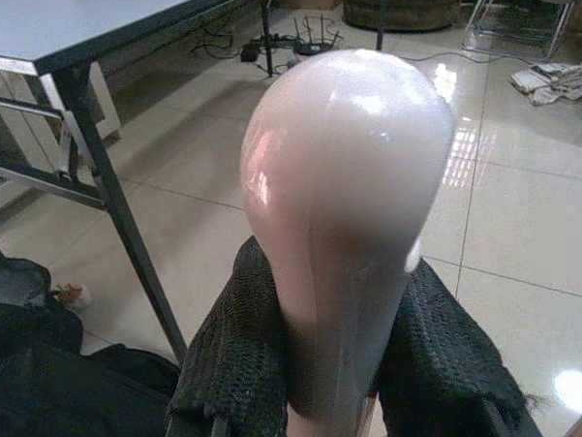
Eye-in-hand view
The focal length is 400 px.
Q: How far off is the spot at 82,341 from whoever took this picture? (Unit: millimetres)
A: Depth: 863 mm.
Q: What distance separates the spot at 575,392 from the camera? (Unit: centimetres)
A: About 73.5 cm.
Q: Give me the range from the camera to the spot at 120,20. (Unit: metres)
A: 0.469 m, roughly.
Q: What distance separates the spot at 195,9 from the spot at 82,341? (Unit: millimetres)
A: Around 725 mm, point to point.
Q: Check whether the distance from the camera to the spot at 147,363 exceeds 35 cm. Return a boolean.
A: true
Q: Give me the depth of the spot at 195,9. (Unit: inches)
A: 21.1 in, roughly.
